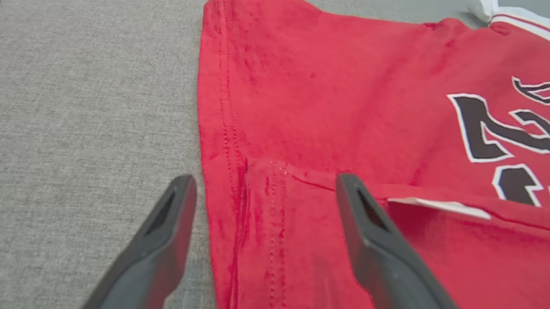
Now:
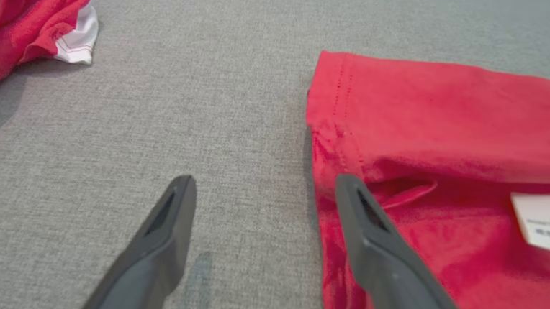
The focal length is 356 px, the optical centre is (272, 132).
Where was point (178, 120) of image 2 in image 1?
[75, 68]
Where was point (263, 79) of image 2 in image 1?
[160, 39]
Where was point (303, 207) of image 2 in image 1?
[182, 134]
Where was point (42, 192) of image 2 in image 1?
out of view
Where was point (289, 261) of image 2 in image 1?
[165, 171]
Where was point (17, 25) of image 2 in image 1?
out of view
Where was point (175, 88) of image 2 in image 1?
[75, 43]
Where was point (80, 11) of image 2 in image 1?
out of view
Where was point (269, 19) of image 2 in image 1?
out of view
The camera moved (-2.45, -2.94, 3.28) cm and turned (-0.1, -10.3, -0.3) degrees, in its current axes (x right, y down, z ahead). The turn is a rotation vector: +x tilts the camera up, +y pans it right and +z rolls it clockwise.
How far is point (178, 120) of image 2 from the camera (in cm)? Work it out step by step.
In image 1: (75, 68)
Lens distortion: small
Without the rotation = (75, 68) rotated by (0.1, 10.3, 0.3) degrees = (152, 71)
Shift in y = 71 - 120 = -49 px
Pixels from centre = 71 - 132 = -61 px
Depth = (focal length · move down - pixels from centre · move ahead) / shift = (356 · (-2.94) - (-61) · 3.28) / (-49) = (-1046.64 - (-200.08)) / (-49) = -846.56 / (-49) = 17.3 cm
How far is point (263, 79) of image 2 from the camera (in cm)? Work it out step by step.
In image 1: (160, 39)
Lens distortion: small
Without the rotation = (160, 39) rotated by (0.1, 10.3, 0.3) degrees = (228, 42)
Shift in y = 42 - 79 = -37 px
Pixels from centre = 42 - 132 = -90 px
Depth = (focal length · move down - pixels from centre · move ahead) / shift = (356 · (-2.94) - (-90) · 3.28) / (-37) = (-1046.64 - (-295.2)) / (-37) = -751.44 / (-37) = 20.3 cm
